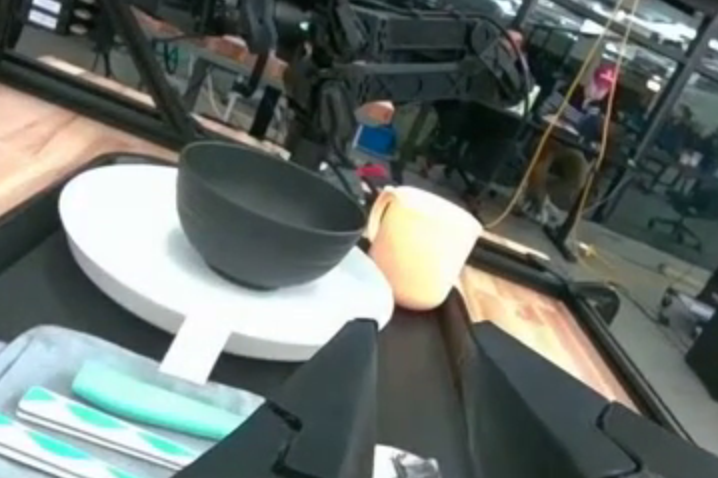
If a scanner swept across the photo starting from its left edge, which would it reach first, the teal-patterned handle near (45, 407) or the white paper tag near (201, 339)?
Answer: the teal-patterned handle
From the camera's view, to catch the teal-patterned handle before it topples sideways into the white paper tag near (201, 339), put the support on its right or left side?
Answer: right
